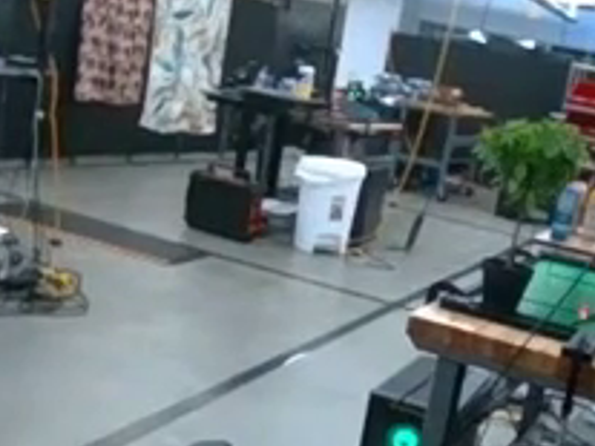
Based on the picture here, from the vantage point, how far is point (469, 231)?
5.995 meters

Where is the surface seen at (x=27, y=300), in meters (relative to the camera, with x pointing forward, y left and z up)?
(4.274, 1.194, -0.356)

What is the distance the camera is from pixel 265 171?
613.3 centimetres

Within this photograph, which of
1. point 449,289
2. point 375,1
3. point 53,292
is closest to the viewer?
point 449,289

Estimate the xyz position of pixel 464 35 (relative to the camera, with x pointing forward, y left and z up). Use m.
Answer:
(5.538, -0.990, 1.086)

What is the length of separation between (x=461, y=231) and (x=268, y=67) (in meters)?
1.594

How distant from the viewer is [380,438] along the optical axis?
2.380 m

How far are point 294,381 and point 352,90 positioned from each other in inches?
97.44

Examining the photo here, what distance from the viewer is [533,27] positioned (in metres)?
5.371

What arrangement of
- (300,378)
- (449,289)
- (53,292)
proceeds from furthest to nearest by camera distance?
(53,292), (300,378), (449,289)

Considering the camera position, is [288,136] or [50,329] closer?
[50,329]

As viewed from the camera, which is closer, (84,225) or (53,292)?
(53,292)

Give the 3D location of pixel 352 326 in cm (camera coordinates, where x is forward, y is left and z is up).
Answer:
(466.0, -28.2, -52.3)

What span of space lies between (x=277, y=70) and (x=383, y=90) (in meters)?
0.673

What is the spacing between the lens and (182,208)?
638.1 centimetres

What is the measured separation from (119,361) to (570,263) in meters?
2.175

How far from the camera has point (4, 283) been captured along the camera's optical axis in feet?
13.853

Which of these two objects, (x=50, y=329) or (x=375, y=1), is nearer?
(x=50, y=329)

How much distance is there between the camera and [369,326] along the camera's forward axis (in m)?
4.694

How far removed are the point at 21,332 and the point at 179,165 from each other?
329.4cm

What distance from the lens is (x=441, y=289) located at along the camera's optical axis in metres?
2.106

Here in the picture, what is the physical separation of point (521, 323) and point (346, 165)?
3.911 meters

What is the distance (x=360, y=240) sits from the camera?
6099mm
